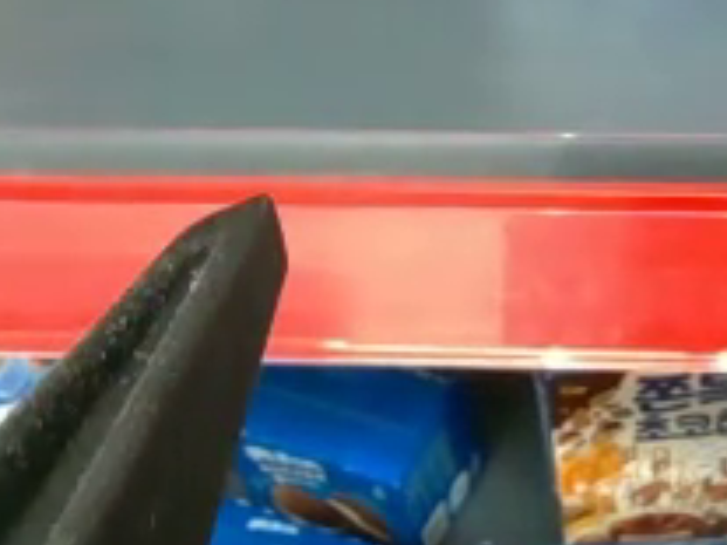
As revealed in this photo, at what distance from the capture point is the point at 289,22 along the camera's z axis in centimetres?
27.2

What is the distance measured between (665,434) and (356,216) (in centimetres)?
32.1

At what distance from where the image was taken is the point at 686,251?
221 mm

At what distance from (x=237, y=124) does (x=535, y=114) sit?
61 millimetres

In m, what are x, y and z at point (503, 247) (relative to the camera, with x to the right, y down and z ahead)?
(0.029, -0.005, 0.230)

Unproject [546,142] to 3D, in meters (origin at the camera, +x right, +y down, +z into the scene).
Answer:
(0.037, -0.026, 0.229)

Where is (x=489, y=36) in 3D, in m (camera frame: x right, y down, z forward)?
(0.029, -0.052, 0.257)

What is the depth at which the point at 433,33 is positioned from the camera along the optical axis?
261 mm

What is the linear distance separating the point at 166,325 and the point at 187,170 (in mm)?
141

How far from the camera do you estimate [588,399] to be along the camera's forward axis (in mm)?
504

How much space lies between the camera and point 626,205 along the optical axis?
220 millimetres

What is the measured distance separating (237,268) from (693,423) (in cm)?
42.3

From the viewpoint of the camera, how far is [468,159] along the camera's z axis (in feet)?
0.767

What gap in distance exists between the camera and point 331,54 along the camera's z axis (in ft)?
0.856

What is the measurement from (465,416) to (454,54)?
0.372m

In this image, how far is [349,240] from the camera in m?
0.237

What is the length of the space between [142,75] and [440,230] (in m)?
0.078

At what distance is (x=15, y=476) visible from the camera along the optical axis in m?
0.095
